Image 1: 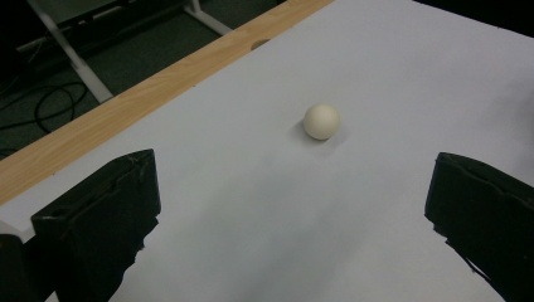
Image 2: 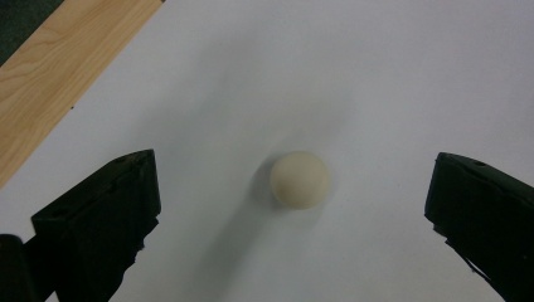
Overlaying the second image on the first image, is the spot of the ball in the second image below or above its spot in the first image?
below
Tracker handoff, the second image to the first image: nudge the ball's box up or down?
up
